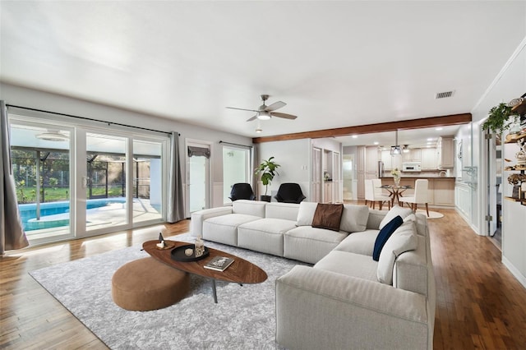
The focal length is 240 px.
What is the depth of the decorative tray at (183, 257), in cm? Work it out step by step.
Edge pixels: (170, 254), (209, 252)
True size ≈ 38.0 cm
Size in pixels = √((209 − 170)² + (254 − 252)²) = 39 px
Depth = focal length × true size / size in pixels = 240 × 38.0 / 39 = 233.8 cm
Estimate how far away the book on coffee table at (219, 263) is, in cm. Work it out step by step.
Edge pixels: (203, 267), (234, 260)
True size ≈ 27.6 cm
Size in pixels = √((234 − 203)² + (267 − 260)²) = 32 px
Depth = focal length × true size / size in pixels = 240 × 27.6 / 32 = 207.0 cm
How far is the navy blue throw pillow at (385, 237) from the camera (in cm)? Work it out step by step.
Edge pixels: (400, 215), (372, 257)
True size ≈ 43.2 cm
Size in pixels = √((400 − 372)² + (257 − 215)²) = 50 px
Depth = focal length × true size / size in pixels = 240 × 43.2 / 50 = 207.4 cm
